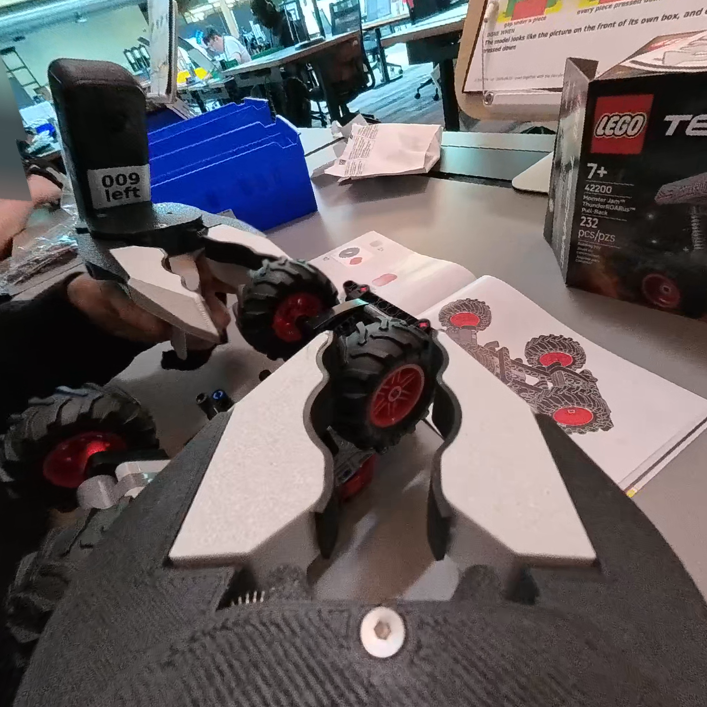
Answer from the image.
The scene depth at the spot at pixel (526, 214) is 16.0 in.
The scene depth at the spot at pixel (281, 338) is 8.3 in.
The scene depth at the spot at pixel (611, 221) is 9.7 in.
